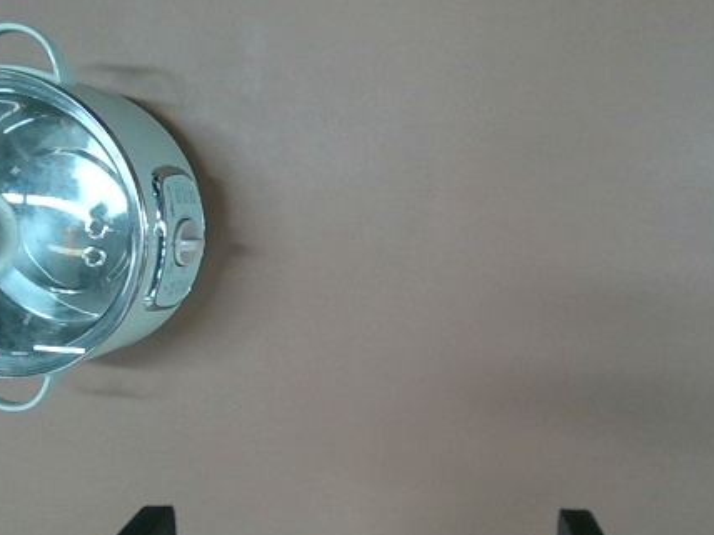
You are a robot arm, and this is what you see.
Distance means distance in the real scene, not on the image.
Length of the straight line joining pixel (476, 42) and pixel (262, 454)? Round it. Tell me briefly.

As the crow flies, pixel (476, 42) to pixel (262, 454) is 45 cm.

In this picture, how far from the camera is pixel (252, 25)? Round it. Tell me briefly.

Pixel (252, 25) sits 62 cm from the camera.

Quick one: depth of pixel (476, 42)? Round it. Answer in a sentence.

In this image, the depth of pixel (476, 42) is roughly 59 cm.

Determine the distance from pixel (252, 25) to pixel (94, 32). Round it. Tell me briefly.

Pixel (252, 25) and pixel (94, 32) are 15 cm apart.

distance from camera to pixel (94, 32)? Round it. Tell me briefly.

The camera is separated from pixel (94, 32) by 64 cm.

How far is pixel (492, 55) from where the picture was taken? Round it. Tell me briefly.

Measured from the camera, pixel (492, 55) is 59 cm away.

